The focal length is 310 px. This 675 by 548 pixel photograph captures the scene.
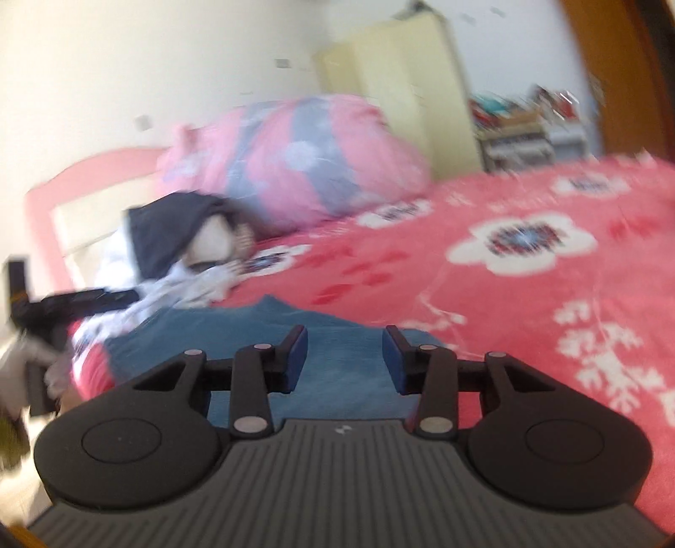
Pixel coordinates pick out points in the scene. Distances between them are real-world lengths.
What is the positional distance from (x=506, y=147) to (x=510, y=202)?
5.184ft

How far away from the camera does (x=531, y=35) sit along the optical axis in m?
1.682

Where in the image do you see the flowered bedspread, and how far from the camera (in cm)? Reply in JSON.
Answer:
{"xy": [527, 274], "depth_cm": 33.2}

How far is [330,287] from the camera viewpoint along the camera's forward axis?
494 millimetres

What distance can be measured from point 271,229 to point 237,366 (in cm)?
102.9

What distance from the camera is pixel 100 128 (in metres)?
1.015

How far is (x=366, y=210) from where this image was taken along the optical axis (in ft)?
3.400

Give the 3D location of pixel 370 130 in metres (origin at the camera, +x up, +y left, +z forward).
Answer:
(0.432, -0.090, 0.993)

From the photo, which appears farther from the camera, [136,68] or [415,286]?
[136,68]

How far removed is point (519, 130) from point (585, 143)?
508 millimetres

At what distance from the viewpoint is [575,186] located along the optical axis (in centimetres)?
64.1

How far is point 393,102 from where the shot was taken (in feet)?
6.997

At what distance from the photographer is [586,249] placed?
33.5cm

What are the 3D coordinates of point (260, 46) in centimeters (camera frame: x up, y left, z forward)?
(152.1, 59.0, 182.6)

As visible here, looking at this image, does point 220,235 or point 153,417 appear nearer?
point 153,417

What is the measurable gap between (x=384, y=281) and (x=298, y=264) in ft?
0.860

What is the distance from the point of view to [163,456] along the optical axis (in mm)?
42

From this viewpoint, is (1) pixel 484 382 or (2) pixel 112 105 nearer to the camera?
(1) pixel 484 382
